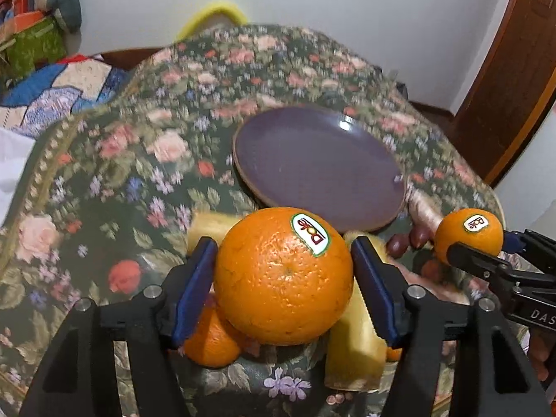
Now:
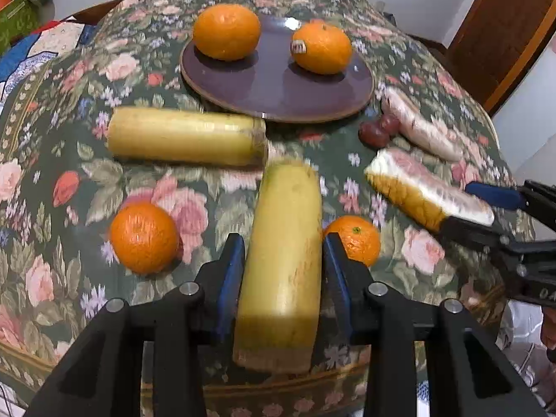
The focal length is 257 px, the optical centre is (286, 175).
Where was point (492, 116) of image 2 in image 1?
[498, 185]
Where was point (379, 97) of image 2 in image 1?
[407, 199]
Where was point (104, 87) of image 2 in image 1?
[153, 168]
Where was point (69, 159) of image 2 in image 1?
[127, 246]
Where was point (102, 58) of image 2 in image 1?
[146, 130]
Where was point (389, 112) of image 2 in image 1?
[418, 219]
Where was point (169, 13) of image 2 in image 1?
[204, 81]
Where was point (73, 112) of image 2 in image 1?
[121, 189]
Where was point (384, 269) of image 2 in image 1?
hidden
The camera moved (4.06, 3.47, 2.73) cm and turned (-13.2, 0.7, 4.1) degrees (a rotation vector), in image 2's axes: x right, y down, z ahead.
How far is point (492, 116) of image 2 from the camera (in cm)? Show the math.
Same point in image 1: (498, 185)
Lens distortion: too large to triangulate
Depth by eye ≈ 103.8 cm
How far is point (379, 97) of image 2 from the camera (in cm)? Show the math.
Same point in image 1: (407, 199)
Lens distortion: too large to triangulate
Depth by eye ≈ 24.1 cm
